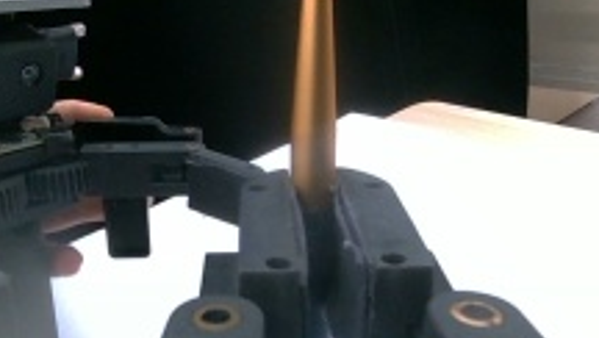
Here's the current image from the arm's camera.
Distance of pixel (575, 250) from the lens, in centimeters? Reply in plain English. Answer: In camera coordinates, pixel (575, 250) has a depth of 36.7 cm.
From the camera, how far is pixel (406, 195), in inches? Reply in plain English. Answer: The distance between the lens and pixel (406, 195) is 18.7 in.
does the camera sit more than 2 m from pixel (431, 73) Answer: no
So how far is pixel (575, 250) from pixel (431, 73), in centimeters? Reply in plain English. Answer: The distance of pixel (575, 250) from pixel (431, 73) is about 124.3 cm.
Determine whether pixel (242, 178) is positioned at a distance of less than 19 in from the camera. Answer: yes
